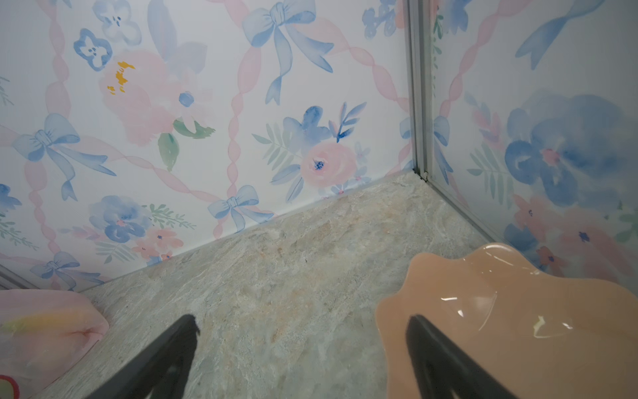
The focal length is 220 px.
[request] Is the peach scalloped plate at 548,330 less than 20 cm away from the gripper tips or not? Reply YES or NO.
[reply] NO
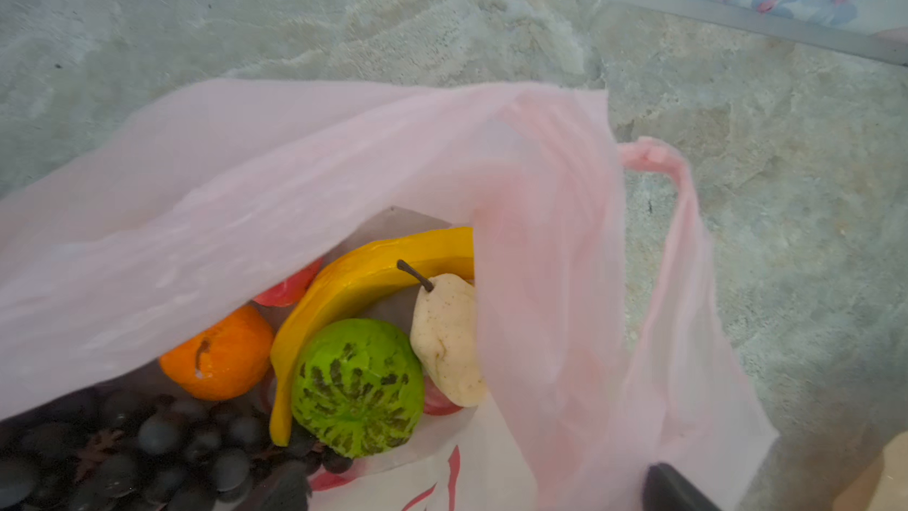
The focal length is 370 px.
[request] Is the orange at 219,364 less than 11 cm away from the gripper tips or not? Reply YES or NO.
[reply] NO
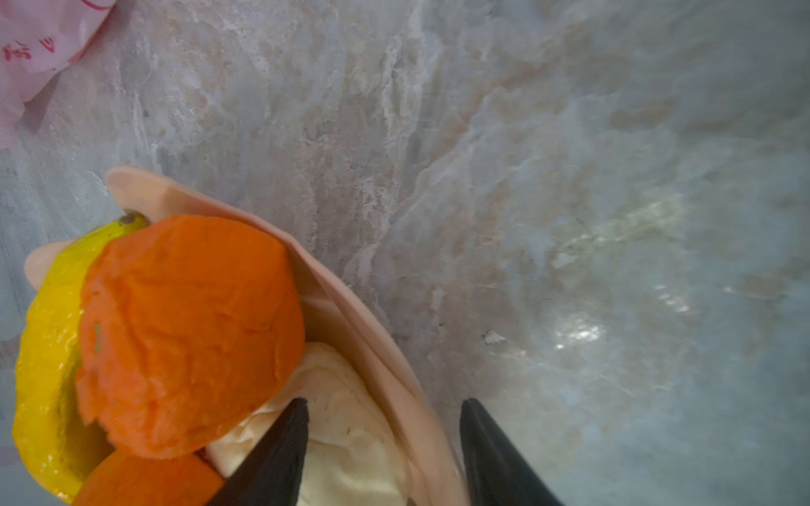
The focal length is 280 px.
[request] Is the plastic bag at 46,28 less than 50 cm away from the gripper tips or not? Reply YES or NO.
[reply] YES
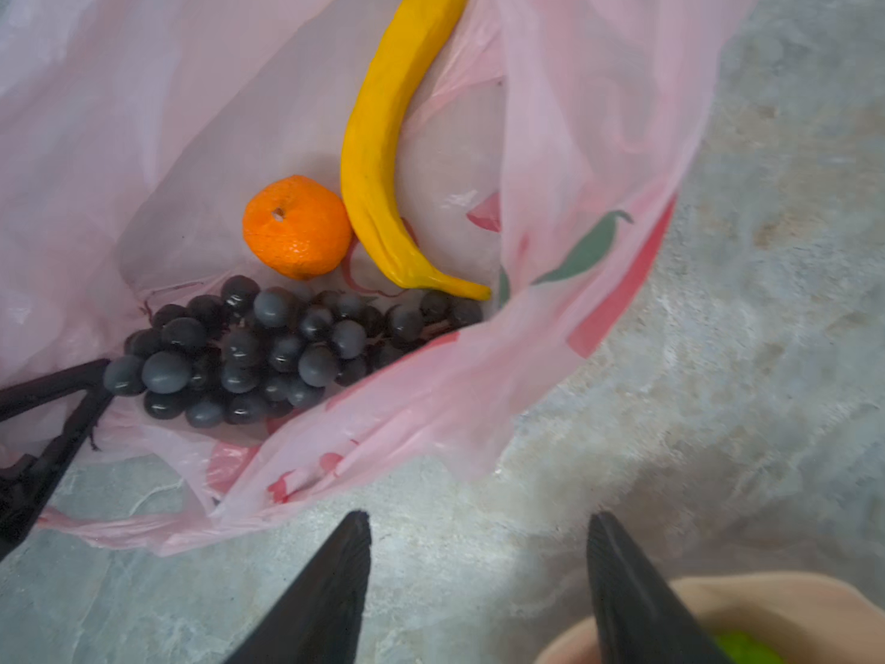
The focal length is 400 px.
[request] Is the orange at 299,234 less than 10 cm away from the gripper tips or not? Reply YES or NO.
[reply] NO
